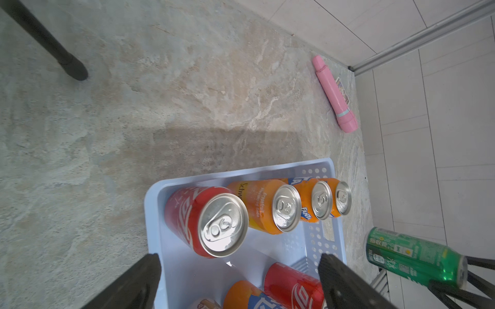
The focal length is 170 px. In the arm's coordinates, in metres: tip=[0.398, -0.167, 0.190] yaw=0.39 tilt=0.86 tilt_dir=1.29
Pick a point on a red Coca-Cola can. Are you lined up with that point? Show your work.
Red Coca-Cola can: at (203, 222)
Spot straight below the gripper: (197, 237)
Error right in the image ≈ 0.005 m
Error up in the image ≈ 0.011 m
Image right, in the arm's axes = (cos(yaw), sin(yaw)) = (cos(0.39), sin(0.39)) = (0.925, 0.380)
Image up, in the arm's axes = (-sin(yaw), cos(yaw)) = (-0.380, 0.925)
Move = error right × image right + error up × image up = 0.005 × (0.925, 0.380) + 0.011 × (-0.380, 0.925) = (0.000, 0.012) m
Goal = tip + move = (0.398, -0.167) + (0.000, 0.012) = (0.398, -0.155) m
Distance to move = √(0.000² + 0.012²) = 0.012 m
Lined up (within 0.02 m)? 0.012 < 0.02, so yes
